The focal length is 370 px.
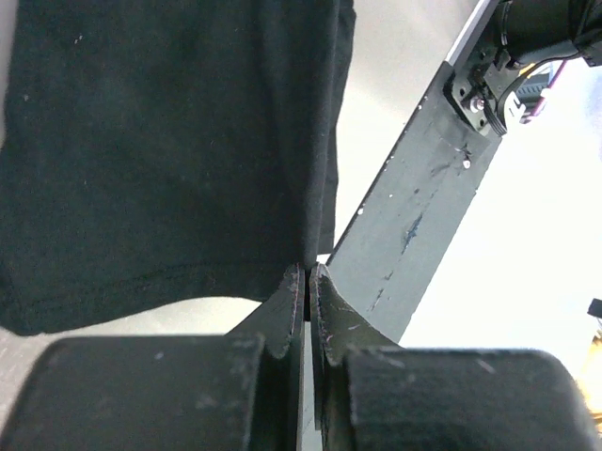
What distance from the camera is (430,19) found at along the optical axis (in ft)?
0.95

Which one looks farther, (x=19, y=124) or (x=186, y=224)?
(x=186, y=224)

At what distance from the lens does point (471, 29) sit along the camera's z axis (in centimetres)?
31.7

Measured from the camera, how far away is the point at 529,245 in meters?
0.44

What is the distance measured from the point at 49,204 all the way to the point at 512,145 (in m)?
0.41

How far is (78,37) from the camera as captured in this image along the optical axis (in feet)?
0.56

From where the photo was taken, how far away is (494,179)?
37.4cm

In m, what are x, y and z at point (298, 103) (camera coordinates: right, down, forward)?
(-0.004, -0.073, 0.220)

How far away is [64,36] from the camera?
6.55 inches

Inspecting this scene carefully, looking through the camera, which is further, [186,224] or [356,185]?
[356,185]

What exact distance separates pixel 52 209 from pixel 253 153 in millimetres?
108

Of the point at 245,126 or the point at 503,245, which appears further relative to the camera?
the point at 503,245

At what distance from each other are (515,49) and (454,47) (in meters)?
0.06

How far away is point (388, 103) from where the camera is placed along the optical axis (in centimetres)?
28.3

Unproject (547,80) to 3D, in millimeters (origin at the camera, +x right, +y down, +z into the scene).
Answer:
(263, -159, 394)

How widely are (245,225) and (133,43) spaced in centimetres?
11.2

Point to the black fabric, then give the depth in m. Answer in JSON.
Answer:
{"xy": [169, 141], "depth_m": 0.200}

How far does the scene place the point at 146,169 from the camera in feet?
0.64
